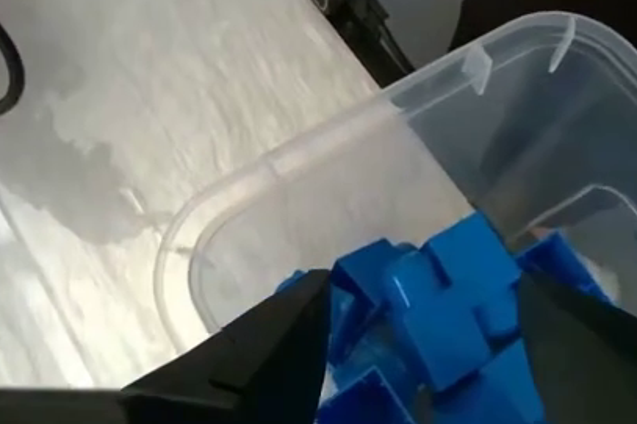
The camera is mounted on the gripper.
Q1. How much jaw opening does the blue studded plastic brick @ (437, 329) require?
A1. 3.4 cm

